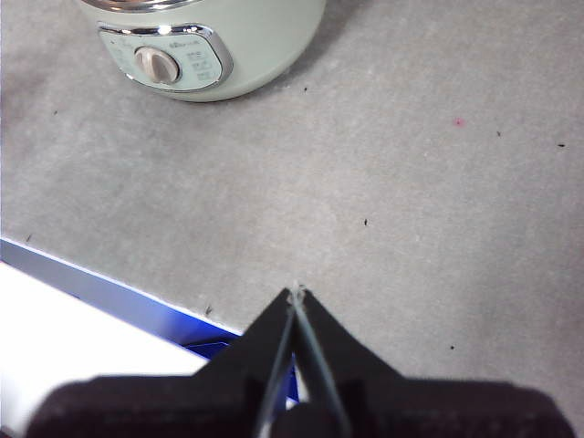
Depth estimate for point (298, 330), please. (in cm)
=> About 11.1 centimeters.
Tell me how far into the scene point (369, 292) sits, measured from the camera. (in cm)
=> About 34.8 centimeters.
Could you tell me how far apart point (17, 130) and point (246, 306) really are (cm)?
=> About 35.4 centimeters.
